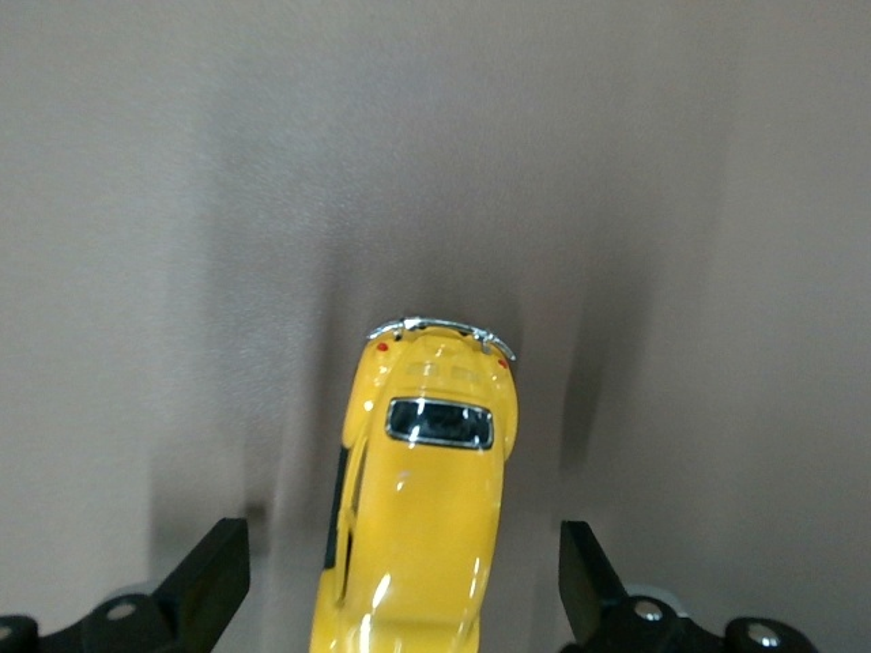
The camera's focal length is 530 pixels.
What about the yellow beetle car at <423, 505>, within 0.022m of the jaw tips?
no

